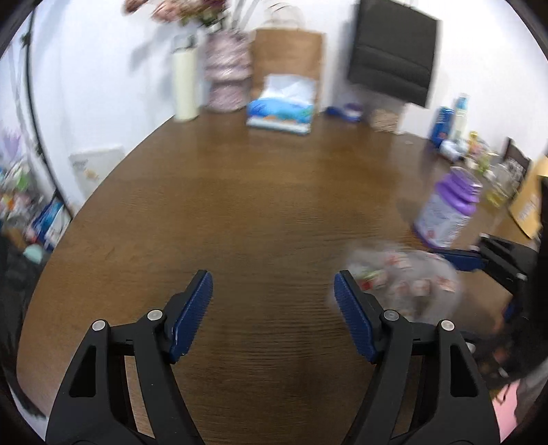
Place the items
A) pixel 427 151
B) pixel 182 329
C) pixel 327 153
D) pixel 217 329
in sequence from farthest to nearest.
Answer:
pixel 427 151, pixel 327 153, pixel 217 329, pixel 182 329

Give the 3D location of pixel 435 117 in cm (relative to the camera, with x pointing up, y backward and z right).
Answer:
(40.8, -57.2, 63.8)

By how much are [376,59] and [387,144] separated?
0.796ft

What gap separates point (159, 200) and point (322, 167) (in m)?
0.246

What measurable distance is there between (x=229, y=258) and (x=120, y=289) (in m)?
0.110

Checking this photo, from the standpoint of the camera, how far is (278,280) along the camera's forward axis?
0.583 feet

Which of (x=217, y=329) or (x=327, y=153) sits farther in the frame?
(x=327, y=153)

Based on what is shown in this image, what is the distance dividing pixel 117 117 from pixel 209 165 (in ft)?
2.189

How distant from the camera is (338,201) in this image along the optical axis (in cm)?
26.4

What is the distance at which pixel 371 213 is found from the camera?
0.254 meters

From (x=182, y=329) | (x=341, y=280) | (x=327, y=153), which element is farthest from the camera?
(x=327, y=153)

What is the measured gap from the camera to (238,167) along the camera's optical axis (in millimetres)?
304

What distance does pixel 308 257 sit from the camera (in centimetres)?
19.7

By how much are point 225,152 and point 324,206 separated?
0.634 feet

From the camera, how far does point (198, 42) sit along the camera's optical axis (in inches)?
16.35

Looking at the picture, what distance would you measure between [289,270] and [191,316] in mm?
119

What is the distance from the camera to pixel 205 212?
9.00 inches

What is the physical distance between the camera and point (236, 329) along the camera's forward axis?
5.61 inches

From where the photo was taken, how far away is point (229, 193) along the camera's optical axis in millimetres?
256

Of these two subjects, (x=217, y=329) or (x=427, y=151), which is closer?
(x=217, y=329)

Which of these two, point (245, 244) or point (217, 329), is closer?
point (217, 329)

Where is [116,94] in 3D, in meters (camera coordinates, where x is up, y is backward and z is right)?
(0.474, -0.514, -0.591)

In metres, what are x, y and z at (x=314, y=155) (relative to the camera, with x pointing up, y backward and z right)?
(0.117, -0.355, 0.071)
